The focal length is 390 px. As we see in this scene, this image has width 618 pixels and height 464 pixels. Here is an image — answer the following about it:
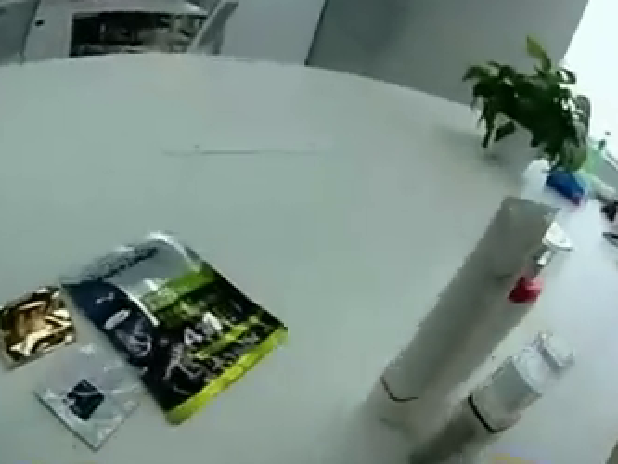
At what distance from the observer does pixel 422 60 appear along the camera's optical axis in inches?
109.67

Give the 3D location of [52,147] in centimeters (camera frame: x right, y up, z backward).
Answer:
(-33.3, 12.6, -43.2)

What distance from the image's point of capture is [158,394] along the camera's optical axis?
0.225m

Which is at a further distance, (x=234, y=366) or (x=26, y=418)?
(x=234, y=366)

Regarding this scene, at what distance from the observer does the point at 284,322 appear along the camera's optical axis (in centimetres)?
31.0

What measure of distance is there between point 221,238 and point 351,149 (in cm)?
36.3

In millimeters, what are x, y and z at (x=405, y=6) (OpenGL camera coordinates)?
(798, 1895, -2799)

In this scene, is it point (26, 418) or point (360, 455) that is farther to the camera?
point (360, 455)

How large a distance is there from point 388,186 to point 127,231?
384 millimetres

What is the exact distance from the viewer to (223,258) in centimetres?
34.9

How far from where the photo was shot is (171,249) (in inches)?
13.18

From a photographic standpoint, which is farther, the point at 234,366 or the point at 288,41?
the point at 288,41

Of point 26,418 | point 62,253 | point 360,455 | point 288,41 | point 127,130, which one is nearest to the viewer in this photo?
point 26,418

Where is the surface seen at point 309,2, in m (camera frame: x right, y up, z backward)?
(0.019, 1.787, -2.664)

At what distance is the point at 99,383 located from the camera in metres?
0.217

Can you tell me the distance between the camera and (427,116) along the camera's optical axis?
43.67 inches

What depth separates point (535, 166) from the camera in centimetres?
117.5

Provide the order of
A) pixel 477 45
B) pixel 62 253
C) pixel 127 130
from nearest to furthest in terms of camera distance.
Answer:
pixel 62 253, pixel 127 130, pixel 477 45

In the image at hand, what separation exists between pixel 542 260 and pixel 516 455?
0.580 ft

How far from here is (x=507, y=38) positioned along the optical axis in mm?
2196

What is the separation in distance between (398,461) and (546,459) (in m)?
0.163

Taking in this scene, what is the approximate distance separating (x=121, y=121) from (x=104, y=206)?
0.765ft

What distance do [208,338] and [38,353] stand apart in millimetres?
129
